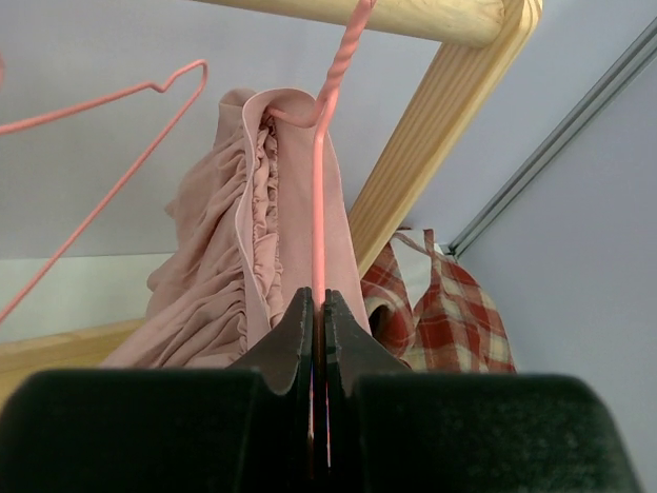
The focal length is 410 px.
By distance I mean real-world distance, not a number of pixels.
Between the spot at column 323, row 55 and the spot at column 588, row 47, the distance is 43.3 cm.
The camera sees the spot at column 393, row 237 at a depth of 71.0 cm.
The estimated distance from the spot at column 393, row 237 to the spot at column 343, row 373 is 64.5 cm.
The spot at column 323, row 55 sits 49.4 cm from the camera.
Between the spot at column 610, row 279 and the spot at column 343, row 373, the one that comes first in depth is the spot at column 343, row 373.
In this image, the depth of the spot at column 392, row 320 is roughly 52.1 cm.
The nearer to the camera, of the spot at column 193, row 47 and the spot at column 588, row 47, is the spot at column 193, row 47.
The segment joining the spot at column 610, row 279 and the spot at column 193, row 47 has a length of 75.0 cm.
